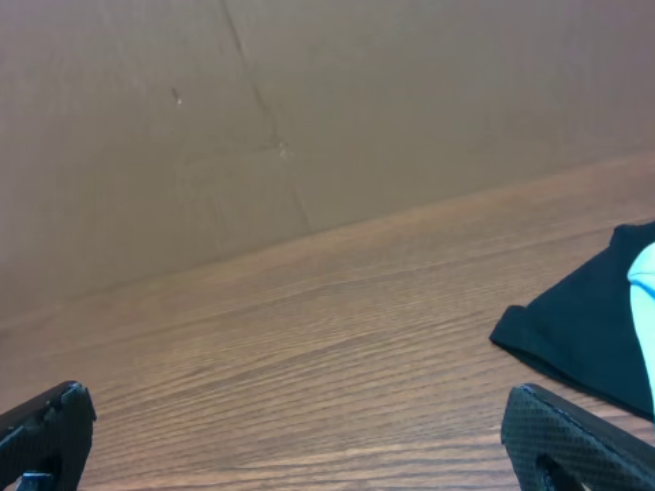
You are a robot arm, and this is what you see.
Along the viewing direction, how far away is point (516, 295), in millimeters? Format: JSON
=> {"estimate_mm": 399}
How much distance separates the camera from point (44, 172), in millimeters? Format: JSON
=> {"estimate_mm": 606}
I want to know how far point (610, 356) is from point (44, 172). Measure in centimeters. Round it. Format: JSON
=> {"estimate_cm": 69}
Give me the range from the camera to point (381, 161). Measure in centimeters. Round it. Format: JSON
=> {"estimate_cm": 59}
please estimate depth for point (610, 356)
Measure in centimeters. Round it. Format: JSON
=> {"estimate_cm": 30}
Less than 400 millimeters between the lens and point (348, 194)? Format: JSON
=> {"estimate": false}
